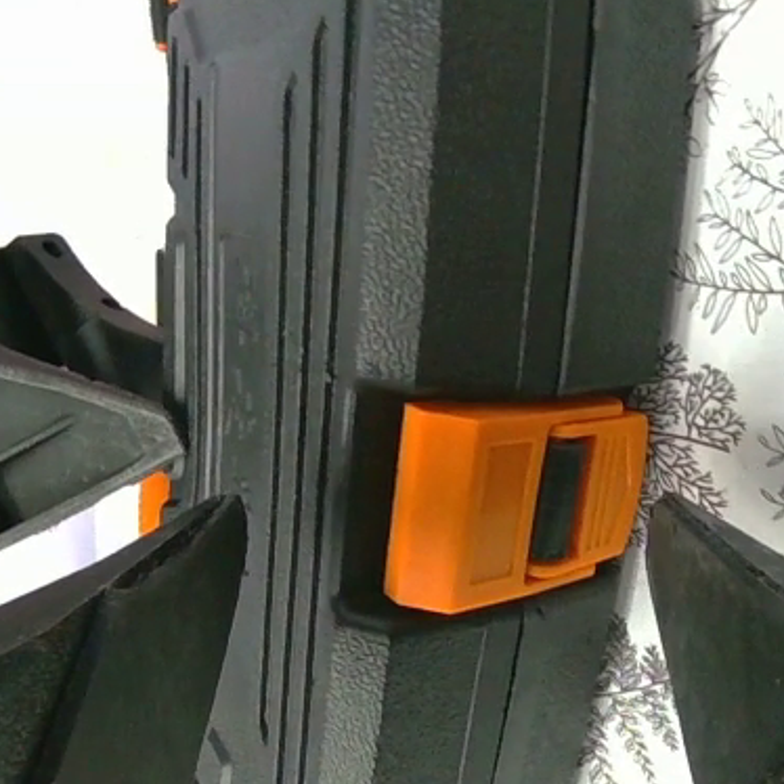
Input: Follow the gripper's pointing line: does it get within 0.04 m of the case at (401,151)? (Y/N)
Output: N
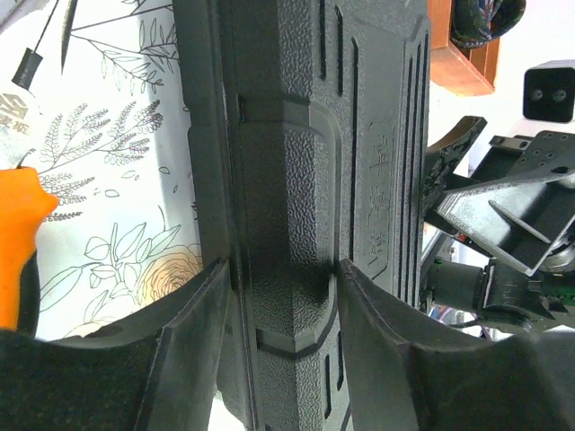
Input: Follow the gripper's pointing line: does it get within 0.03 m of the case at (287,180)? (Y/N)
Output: N
